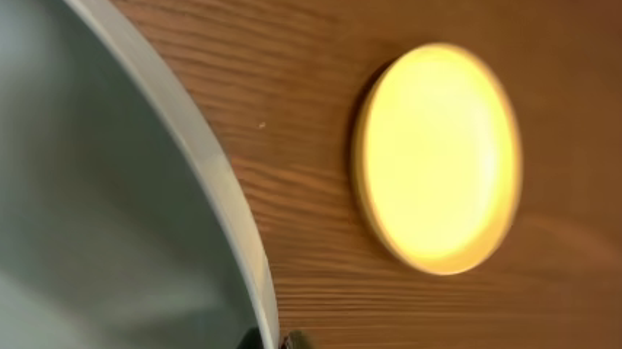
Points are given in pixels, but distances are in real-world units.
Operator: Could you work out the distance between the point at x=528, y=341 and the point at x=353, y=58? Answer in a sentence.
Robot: The distance separating the point at x=528, y=341 and the point at x=353, y=58 is roughly 13.4in.
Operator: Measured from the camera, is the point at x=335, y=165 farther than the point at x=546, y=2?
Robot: no
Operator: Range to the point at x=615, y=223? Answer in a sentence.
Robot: Looking through the camera, the point at x=615, y=223 is about 23.3in away.
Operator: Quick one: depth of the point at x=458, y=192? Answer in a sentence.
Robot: The point at x=458, y=192 lies at roughly 16.8in from the camera.
